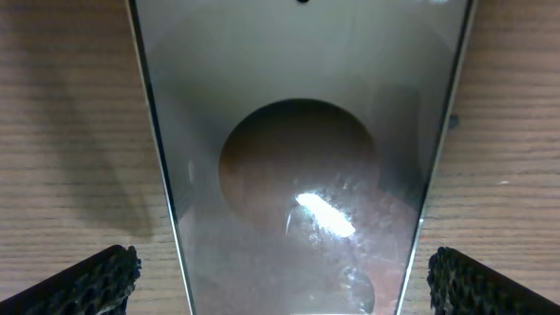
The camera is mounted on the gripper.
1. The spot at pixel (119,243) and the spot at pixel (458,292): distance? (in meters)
Straight line: 0.107 meters.
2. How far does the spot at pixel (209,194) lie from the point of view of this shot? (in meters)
Somewhere near 0.091 meters.
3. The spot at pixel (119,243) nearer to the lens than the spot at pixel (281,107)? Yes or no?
no
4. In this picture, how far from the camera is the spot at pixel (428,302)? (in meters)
That's 0.127 meters.
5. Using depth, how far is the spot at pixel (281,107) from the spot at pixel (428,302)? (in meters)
The distance is about 0.106 meters.
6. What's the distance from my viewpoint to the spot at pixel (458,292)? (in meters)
About 0.082 meters.
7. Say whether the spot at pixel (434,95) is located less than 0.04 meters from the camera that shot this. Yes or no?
no
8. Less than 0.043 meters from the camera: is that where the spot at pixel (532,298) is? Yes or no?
no
